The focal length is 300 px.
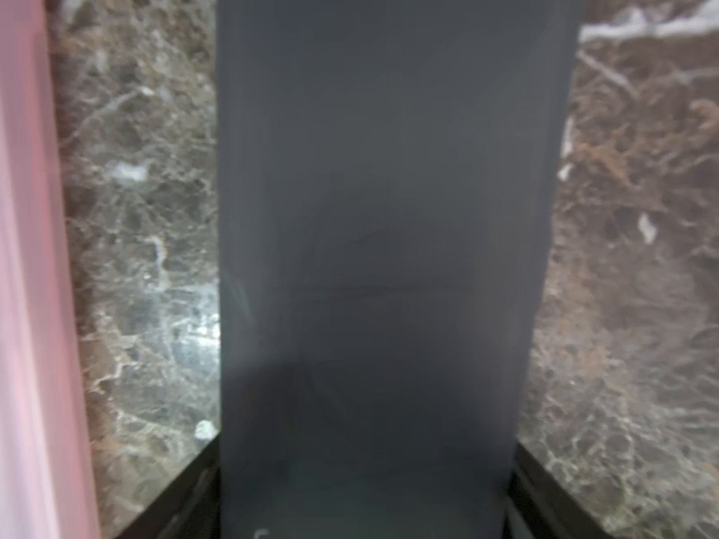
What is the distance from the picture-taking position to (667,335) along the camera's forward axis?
0.094 metres

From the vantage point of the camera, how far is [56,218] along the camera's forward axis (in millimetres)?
86

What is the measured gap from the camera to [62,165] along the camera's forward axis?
8.3cm

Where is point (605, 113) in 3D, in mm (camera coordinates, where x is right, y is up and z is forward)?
(68, 40, 84)

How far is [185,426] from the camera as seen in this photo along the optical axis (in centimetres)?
9.6

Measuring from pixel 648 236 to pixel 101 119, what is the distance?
15.8cm

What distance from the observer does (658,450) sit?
0.328 ft

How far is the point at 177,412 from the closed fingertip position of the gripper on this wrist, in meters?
0.058

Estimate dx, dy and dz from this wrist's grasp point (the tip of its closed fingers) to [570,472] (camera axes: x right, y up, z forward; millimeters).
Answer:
(71, -12, 6)

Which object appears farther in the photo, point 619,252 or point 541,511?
point 619,252

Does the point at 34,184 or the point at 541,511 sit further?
the point at 34,184

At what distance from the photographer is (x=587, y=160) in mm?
86

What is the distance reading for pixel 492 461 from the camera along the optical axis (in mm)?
78

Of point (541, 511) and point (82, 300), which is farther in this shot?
point (82, 300)

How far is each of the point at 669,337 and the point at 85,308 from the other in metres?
0.178

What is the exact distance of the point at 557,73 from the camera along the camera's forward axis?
81mm

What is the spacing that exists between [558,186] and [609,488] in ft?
0.313

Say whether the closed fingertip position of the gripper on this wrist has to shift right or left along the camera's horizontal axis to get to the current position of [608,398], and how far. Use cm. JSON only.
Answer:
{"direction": "right", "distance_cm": 8.0}

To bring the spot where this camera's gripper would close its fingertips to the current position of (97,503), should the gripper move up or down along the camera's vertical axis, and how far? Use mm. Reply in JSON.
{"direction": "down", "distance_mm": 23}

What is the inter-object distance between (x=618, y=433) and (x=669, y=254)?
0.055m

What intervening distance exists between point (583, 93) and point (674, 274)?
57 millimetres

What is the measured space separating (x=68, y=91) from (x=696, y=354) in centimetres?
19.7

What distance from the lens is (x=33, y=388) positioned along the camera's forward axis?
7.8cm

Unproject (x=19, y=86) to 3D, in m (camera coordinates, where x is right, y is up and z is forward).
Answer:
(-0.092, 0.046, 0.080)

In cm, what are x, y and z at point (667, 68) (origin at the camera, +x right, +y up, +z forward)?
(8.2, 5.0, 8.2)
